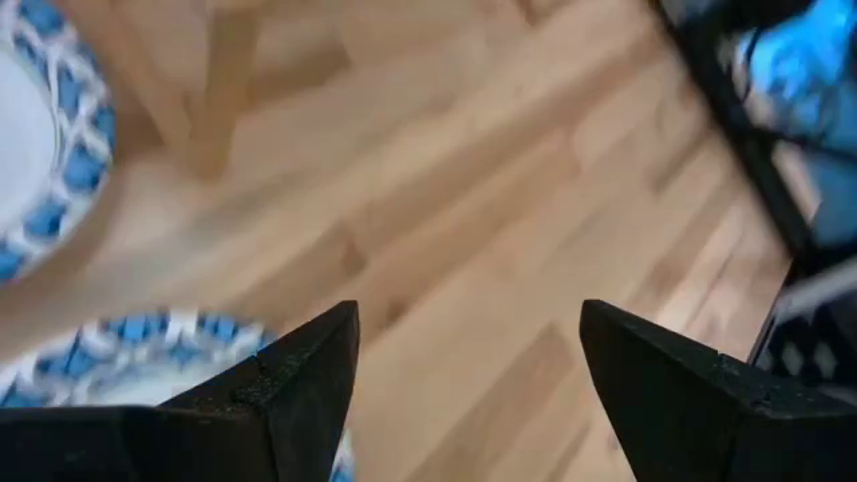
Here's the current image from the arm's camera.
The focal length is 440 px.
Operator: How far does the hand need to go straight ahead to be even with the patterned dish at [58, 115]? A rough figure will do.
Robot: Around 0.13 m.
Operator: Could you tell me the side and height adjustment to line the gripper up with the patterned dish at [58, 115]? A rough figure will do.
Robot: Left 0.20 m, up 0.04 m.
